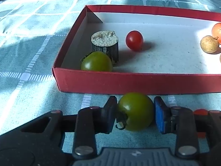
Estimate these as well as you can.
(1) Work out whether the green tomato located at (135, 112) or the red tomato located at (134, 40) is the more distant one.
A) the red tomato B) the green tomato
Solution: A
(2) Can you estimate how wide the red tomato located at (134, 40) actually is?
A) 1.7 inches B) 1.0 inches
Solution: B
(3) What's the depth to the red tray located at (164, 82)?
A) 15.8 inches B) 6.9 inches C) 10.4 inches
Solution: B
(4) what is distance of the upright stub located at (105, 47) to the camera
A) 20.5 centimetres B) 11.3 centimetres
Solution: A
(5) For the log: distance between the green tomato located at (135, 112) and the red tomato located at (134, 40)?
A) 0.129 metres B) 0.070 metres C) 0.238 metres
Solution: A
